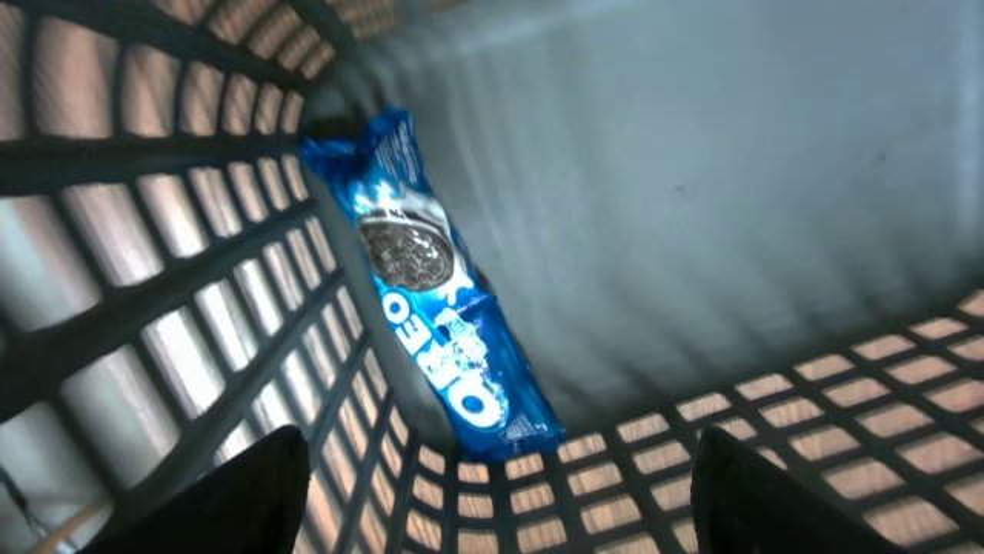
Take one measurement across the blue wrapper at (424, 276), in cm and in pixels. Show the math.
Physical size ≈ 17.2 cm
Edge pixels: (358, 140), (513, 456)
Apparent size = √((513 − 358)² + (456 − 140)²) = 352 px
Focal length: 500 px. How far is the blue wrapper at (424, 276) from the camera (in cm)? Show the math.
Distance = focal length × physical size / apparent size = 500 × 17.2 / 352 = 24.4 cm
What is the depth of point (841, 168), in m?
0.269
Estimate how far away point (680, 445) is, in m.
0.249
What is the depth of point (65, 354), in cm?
9.4
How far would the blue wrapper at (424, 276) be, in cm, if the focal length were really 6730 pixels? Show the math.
Distance = focal length × physical size / apparent size = 6730 × 17.2 / 352 = 328.9 cm
